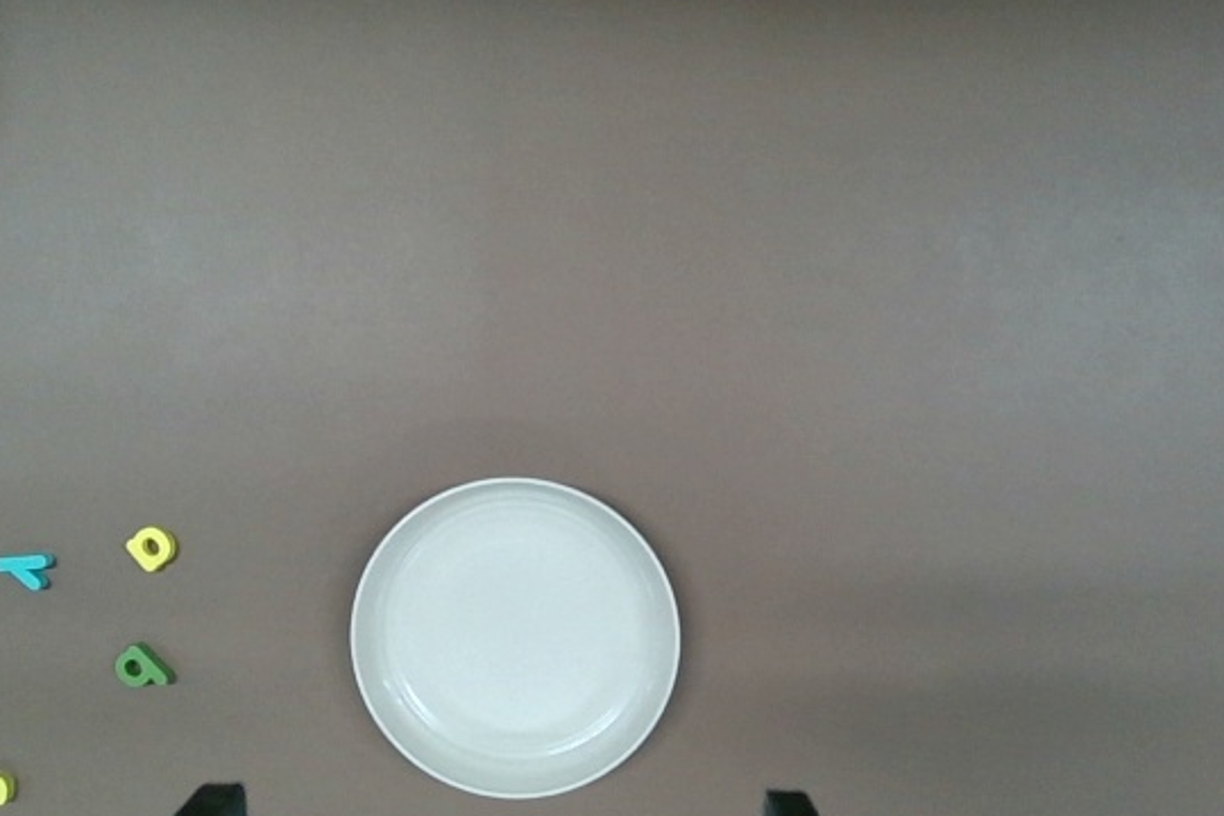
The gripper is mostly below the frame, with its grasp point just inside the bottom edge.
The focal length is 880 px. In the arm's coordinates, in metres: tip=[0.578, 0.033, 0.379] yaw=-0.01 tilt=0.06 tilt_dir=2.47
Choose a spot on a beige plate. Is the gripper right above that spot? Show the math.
Beige plate: pixel (515, 640)
Where the gripper would land: (574, 538)
Gap right in the picture ~ -0.038 m
Gap up in the picture ~ -0.064 m
Picture right, in the arm's axes = (cos(yaw), sin(yaw)) = (cos(-0.01), sin(-0.01)) = (1.000, -0.010)
Picture up, in the arm's axes = (-sin(yaw), cos(yaw)) = (0.010, 1.000)
Move = gap right * picture right + gap up * picture up = -0.038 * (1.000, -0.010) + (-0.064) * (0.010, 1.000) = (-0.039, -0.064) m
New position = tip + move = (0.578, 0.033) + (-0.039, -0.064) = (0.539, -0.031) m
Length of the move = sqrt((-0.039)**2 + (-0.064)**2) = 0.075 m
Lined up (within 0.02 m)? 0.075 >= 0.02, so no
